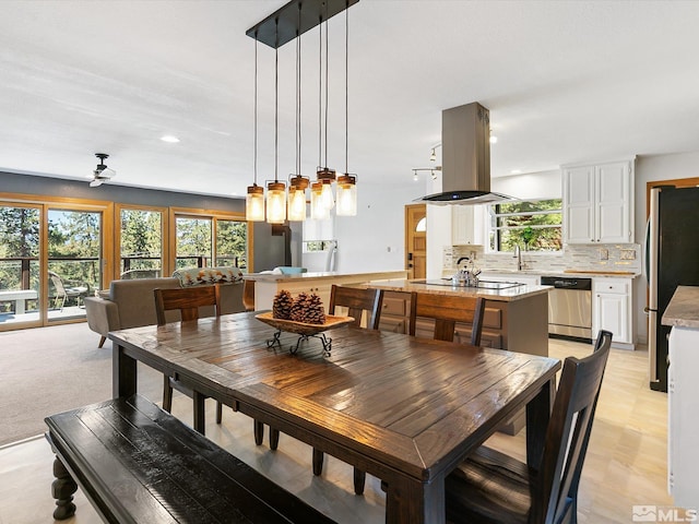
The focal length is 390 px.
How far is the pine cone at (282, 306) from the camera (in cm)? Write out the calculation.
Opposite edges: (283, 289), (283, 319)
True size ≈ 13.9 cm
Size in pixels = 319 - 289 = 30 px
Distance = focal length * true size / size in pixels = 390 * 13.9 / 30 = 180.7 cm
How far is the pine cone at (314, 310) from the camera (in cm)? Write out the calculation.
Opposite edges: (314, 292), (314, 324)
True size ≈ 14.1 cm
Size in pixels = 324 - 292 = 32 px
Distance = focal length * true size / size in pixels = 390 * 14.1 / 32 = 171.8 cm
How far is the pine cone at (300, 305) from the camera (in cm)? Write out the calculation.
Opposite edges: (303, 292), (295, 321)
True size ≈ 13.5 cm
Size in pixels = sqrt((303 - 295)^2 + (321 - 292)^2) = 30 px
Distance = focal length * true size / size in pixels = 390 * 13.5 / 30 = 175.5 cm
